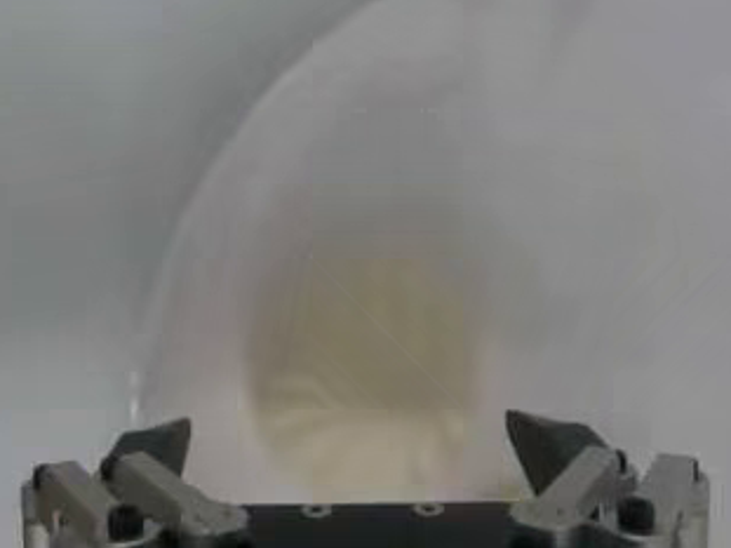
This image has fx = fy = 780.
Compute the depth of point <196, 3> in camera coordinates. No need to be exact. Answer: It's roughly 252 millimetres from the lens.
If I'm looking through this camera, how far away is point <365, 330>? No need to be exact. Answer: Somewhere near 265 millimetres.
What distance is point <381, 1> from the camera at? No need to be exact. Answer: That's 239 millimetres.
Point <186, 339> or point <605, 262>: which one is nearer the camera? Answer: I'd say point <186, 339>.
